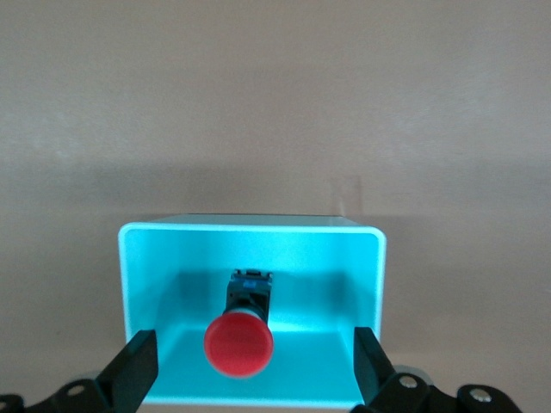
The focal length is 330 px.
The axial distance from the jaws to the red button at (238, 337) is 0.7 inches.
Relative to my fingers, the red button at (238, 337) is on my left.
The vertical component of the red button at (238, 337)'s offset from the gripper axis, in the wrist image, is 0.4 inches down.
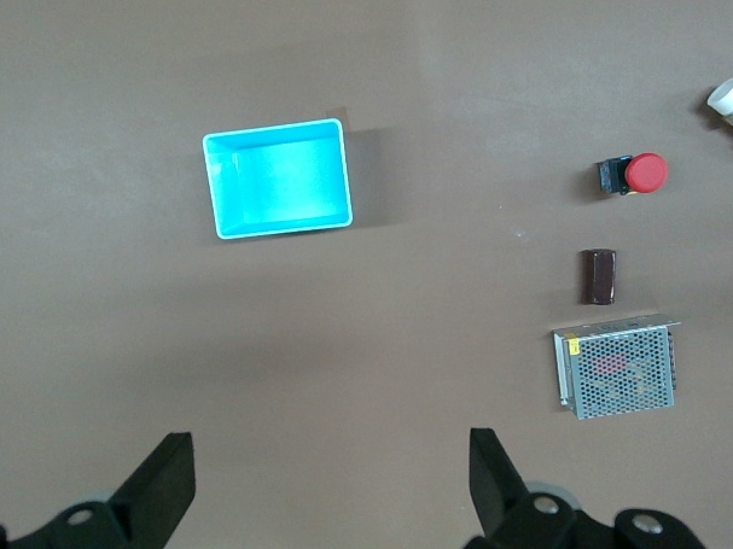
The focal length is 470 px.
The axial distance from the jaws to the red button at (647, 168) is 11.9 inches.
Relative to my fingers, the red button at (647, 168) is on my right.
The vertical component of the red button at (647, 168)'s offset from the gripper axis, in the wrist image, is 5.1 inches up.
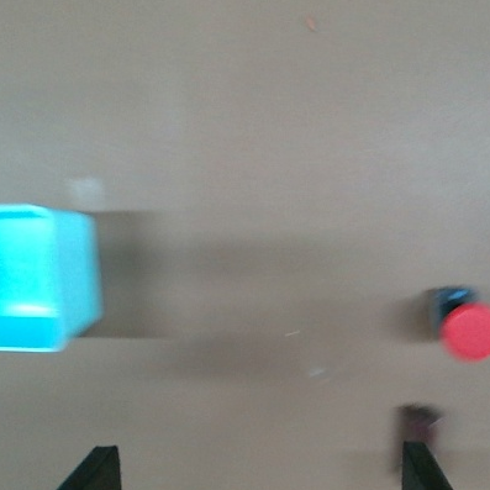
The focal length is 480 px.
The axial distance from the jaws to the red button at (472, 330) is 6.0 inches.
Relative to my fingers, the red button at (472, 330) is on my right.
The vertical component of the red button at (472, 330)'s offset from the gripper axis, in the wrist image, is 0.5 inches up.
